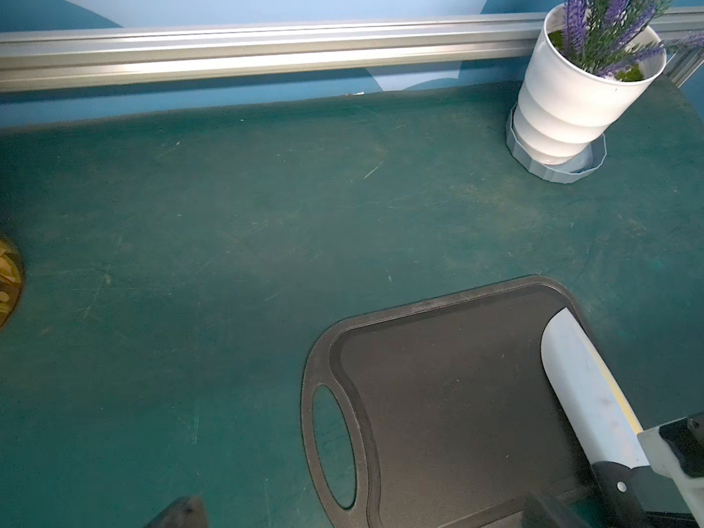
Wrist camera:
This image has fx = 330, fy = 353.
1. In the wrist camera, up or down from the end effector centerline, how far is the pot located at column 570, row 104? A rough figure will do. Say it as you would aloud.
eleven centimetres up
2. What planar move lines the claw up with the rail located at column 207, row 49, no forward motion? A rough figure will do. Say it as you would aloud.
sixteen centimetres to the left, fifteen centimetres up
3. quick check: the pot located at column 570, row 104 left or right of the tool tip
right
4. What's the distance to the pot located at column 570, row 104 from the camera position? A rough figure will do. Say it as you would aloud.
thirty-four centimetres
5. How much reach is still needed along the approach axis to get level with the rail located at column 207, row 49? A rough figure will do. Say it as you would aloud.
thirty-four centimetres
